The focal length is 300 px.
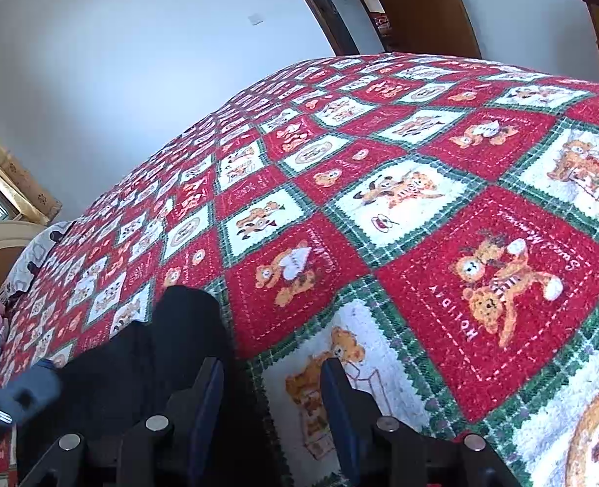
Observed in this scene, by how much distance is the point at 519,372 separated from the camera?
0.084 meters

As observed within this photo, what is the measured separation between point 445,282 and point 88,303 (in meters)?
0.495

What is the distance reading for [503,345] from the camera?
0.096m

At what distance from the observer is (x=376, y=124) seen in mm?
355

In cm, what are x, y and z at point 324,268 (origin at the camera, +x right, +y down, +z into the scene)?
(1.5, 1.6, 18.9)

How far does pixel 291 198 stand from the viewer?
293 mm

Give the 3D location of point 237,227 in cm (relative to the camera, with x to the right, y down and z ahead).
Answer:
(-6.2, -1.7, 30.2)

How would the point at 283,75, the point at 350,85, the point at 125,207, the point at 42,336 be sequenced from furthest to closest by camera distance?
the point at 283,75 > the point at 125,207 > the point at 350,85 > the point at 42,336

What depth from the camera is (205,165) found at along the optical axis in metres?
0.565

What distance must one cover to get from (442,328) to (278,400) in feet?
0.294

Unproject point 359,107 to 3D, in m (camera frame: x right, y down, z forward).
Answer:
(0.099, -0.221, 0.447)

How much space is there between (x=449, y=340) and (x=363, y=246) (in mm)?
82

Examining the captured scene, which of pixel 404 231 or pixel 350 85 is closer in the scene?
pixel 404 231

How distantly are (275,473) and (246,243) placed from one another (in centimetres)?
19.4

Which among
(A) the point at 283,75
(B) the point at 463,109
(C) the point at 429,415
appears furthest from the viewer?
(A) the point at 283,75

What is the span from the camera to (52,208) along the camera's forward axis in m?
1.508

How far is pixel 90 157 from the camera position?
1.943 m

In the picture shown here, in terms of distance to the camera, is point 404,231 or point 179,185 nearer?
point 404,231

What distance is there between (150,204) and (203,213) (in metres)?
0.325

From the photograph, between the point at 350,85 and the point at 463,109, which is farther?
the point at 350,85

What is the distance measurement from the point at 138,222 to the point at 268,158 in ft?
1.096

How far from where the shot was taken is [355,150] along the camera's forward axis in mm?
309

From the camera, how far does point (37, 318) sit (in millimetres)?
515
